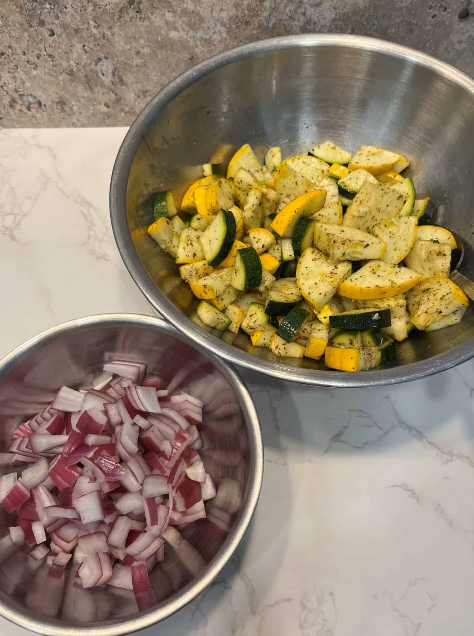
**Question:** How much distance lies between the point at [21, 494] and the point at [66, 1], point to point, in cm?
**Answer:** 34.3

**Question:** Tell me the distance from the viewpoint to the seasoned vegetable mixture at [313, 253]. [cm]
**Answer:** 45.2

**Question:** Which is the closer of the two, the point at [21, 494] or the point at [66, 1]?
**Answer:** point at [21, 494]

